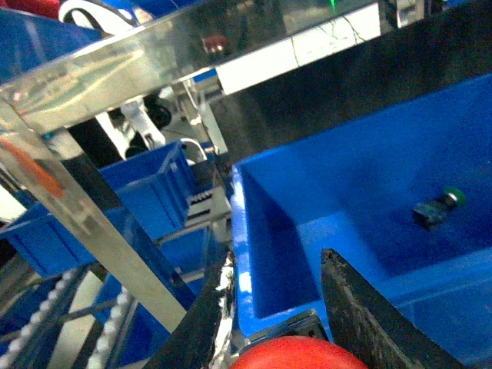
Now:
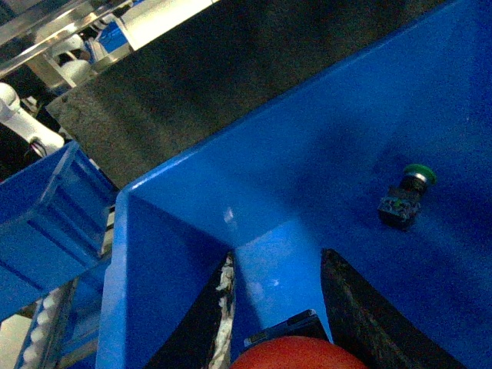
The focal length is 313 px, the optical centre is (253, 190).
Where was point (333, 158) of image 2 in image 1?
[379, 172]
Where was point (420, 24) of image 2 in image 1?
[453, 89]
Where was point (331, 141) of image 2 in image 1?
[380, 159]
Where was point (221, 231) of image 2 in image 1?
[290, 209]
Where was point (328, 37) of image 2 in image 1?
[388, 89]
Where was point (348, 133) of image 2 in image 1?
[393, 155]
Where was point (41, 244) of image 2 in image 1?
[154, 204]
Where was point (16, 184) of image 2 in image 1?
[132, 165]
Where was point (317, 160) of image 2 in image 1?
[367, 170]
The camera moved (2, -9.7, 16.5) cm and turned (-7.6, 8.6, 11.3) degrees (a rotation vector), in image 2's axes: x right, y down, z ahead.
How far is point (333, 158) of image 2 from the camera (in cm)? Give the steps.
Same point in image 1: (379, 172)
Lens distortion: small
Corrected for the turn = (379, 172) rotated by (7.6, -8.6, -11.3) degrees = (320, 112)
Disparity in y = 112 - 158 = -46 px
Pixels from centre = 112 - 190 = -78 px
Depth = (focal length · move down - pixels from centre · move ahead) / disparity = (313 · (-9.7) - (-78) · 16.5) / (-46) = (-3036.1 - (-1287)) / (-46) = -1749.1 / (-46) = 38.0 cm
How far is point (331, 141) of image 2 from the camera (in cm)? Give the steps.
Same point in image 1: (380, 159)
Lens distortion: small
Corrected for the turn = (380, 159) rotated by (7.6, -8.6, -11.3) degrees = (319, 99)
Disparity in y = 99 - 141 = -42 px
Pixels from centre = 99 - 190 = -91 px
Depth = (focal length · move down - pixels from centre · move ahead) / disparity = (313 · (-9.7) - (-91) · 16.5) / (-42) = (-3036.1 - (-1501.5)) / (-42) = -1534.6 / (-42) = 36.5 cm
